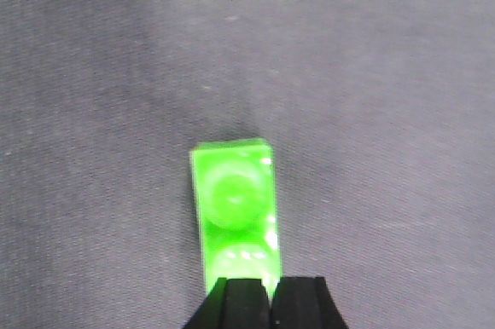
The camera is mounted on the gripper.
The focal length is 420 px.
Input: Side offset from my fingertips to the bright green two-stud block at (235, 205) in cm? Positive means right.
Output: -1.0
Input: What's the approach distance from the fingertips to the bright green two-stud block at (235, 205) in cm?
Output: 4.8
